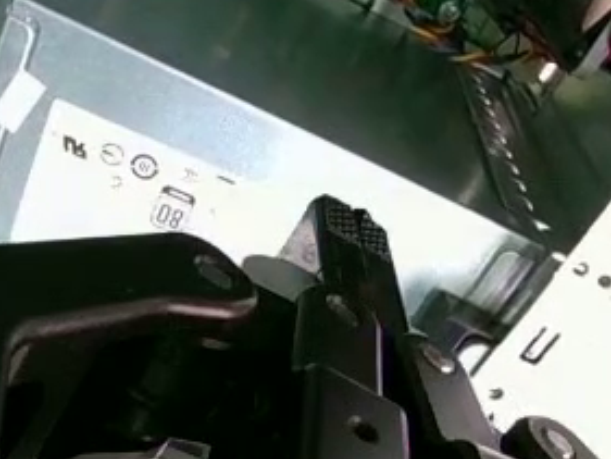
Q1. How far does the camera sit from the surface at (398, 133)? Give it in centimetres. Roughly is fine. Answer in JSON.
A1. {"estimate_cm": 23}

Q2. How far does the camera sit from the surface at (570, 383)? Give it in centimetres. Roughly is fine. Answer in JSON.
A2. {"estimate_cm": 43}

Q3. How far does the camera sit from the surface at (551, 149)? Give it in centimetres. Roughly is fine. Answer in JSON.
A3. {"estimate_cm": 28}

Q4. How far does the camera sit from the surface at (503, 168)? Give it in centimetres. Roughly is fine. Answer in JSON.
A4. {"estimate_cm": 25}

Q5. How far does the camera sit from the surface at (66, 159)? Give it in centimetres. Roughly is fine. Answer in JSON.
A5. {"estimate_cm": 21}

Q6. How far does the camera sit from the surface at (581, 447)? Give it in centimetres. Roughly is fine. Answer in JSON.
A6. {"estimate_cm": 12}

